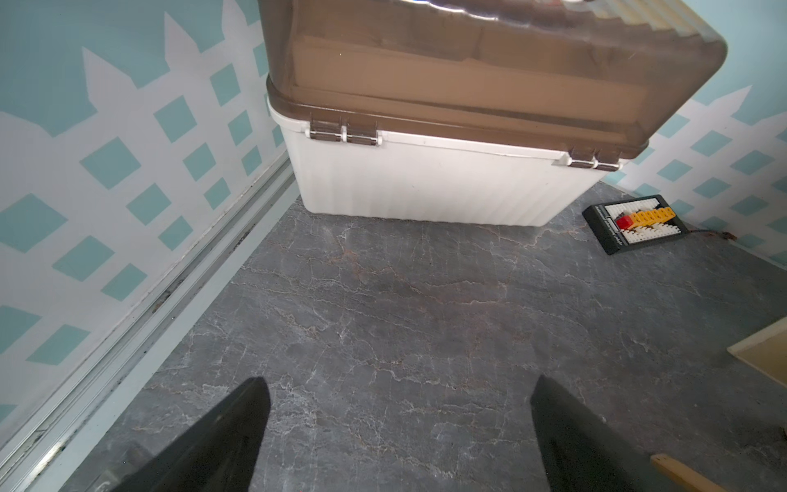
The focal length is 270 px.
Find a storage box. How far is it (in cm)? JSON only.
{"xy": [425, 187], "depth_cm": 27.2}
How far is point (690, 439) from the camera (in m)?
0.272
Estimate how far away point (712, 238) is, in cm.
41.7
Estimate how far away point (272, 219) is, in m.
0.312
